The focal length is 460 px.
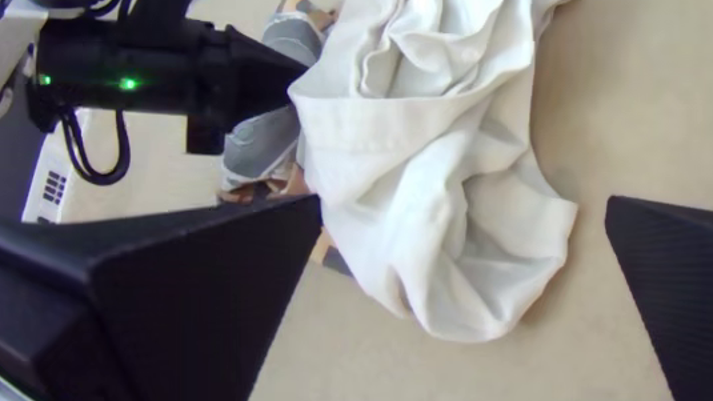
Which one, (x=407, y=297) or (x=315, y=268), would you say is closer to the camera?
(x=407, y=297)

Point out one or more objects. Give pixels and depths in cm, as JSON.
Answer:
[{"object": "bunched t-shirt", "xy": [427, 117], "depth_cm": 22.0}]

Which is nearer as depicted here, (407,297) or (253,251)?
(253,251)

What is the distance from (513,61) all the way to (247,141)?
196mm

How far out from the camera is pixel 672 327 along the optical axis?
0.233ft

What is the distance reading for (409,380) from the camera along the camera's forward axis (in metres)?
0.269

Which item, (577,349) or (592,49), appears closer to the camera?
(577,349)

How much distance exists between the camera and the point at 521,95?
0.766ft

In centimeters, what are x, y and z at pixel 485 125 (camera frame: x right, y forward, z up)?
(6.9, 23.6, 4.0)

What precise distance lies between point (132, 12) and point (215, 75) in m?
0.065

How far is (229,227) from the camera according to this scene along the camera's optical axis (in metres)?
0.078

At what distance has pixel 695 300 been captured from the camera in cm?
6.3

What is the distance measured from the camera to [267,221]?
0.296 feet

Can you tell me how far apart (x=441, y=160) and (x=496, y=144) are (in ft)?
0.128

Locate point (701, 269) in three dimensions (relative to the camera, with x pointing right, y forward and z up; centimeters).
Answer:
(5.6, 6.1, -1.5)

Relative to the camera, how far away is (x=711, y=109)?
195mm

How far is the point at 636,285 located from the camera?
0.086 metres

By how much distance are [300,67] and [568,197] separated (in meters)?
0.189
